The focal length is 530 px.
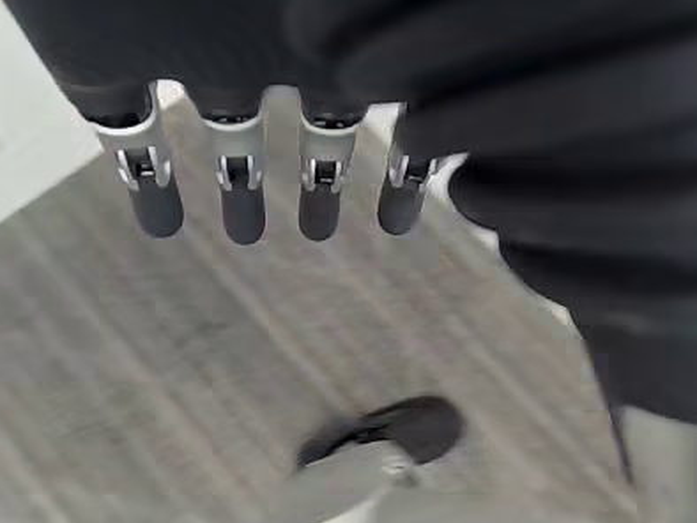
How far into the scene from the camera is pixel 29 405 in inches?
22.42

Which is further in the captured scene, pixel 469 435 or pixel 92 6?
pixel 469 435

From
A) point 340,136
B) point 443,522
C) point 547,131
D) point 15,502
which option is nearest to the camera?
point 547,131

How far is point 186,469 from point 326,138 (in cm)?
50.2

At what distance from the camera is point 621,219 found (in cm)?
6.4

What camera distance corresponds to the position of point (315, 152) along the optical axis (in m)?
0.166

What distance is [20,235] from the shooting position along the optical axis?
0.620m

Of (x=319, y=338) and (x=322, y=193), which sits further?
(x=319, y=338)

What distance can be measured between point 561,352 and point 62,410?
21.64 inches

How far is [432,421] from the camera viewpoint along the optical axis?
0.576 meters

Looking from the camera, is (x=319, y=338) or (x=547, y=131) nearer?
(x=547, y=131)

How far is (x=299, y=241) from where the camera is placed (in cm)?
63.5

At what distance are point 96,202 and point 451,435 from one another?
0.489 metres

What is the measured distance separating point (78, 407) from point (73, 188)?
25.8cm

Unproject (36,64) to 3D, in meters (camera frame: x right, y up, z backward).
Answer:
(-0.299, 0.190, -0.510)

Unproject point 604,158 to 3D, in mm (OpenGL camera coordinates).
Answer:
(29, 12, -62)

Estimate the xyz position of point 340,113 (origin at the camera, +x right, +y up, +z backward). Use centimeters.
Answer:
(-0.2, 3.9, -13.9)

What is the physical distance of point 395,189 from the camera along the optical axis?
0.173 metres

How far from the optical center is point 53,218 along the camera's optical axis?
0.629 meters

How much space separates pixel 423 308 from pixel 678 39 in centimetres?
57.5

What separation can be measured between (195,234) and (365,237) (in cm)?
20.2

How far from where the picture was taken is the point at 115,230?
2.062ft

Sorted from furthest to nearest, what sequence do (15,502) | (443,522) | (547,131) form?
1. (15,502)
2. (443,522)
3. (547,131)
